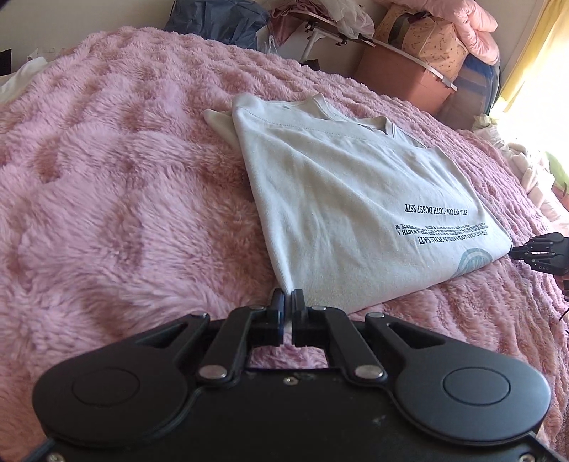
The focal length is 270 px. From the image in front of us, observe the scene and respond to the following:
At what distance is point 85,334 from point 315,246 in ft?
0.477

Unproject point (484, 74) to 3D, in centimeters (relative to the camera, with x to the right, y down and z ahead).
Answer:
(124.3, -101.8, 113.1)

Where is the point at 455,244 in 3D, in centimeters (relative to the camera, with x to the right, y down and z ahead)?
(17.9, 1.4, 25.0)

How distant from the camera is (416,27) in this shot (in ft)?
3.406

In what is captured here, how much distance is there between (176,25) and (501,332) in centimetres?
156.2

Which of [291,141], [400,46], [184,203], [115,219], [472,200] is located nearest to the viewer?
[115,219]

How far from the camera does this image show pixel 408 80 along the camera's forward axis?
124.0 cm

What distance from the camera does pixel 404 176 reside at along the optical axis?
0.287 m

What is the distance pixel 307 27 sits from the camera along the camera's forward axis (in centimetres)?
115.7

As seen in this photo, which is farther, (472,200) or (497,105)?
(497,105)

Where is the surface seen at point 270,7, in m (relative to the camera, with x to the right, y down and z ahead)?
(-0.128, -1.284, 1.101)

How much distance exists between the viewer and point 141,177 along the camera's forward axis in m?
0.165

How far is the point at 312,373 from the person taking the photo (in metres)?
0.061

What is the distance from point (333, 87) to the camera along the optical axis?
626 millimetres

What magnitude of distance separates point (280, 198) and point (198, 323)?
0.116m

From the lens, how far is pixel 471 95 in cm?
126.5

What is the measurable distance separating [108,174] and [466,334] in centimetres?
32.5

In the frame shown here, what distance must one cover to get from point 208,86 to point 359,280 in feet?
1.051

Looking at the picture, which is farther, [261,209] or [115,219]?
[261,209]

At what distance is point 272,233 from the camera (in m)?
0.163

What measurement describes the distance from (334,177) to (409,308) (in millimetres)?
121

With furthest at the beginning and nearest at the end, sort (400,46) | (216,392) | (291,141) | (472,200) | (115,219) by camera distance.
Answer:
(400,46), (472,200), (291,141), (115,219), (216,392)

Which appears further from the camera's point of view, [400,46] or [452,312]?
[400,46]
